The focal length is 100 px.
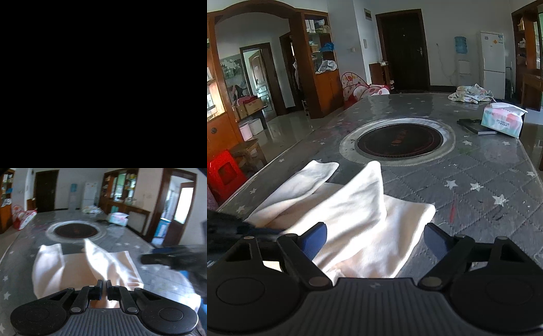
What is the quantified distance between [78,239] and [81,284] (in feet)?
0.795

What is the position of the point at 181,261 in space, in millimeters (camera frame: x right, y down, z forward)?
(107, 3, 102)

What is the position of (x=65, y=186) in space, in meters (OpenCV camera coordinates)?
(-1.655, -3.038, 2.952)

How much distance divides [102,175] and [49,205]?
2702mm

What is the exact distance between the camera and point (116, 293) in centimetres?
10.2

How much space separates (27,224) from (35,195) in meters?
4.039

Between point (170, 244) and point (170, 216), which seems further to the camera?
point (170, 216)

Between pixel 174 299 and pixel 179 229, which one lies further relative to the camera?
pixel 179 229

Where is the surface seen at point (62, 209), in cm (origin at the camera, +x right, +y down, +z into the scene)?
(-186.2, -216.8, 353.4)

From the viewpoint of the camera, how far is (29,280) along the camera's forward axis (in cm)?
18.5

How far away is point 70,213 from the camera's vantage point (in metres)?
0.764

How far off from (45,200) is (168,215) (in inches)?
197.47

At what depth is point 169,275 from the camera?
0.301 m

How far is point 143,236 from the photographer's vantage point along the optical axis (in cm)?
223.3

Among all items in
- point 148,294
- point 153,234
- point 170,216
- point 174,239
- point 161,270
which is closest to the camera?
point 148,294

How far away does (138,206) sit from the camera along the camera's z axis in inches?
82.83

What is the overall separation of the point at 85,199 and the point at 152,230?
2874 mm

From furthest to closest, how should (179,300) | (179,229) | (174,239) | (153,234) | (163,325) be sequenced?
1. (153,234)
2. (174,239)
3. (179,229)
4. (179,300)
5. (163,325)

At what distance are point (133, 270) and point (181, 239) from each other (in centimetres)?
176.2

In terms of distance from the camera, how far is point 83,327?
0.043m

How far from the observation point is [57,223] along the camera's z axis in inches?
20.65

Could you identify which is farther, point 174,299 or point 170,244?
point 170,244

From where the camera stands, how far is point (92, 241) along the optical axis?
396 millimetres
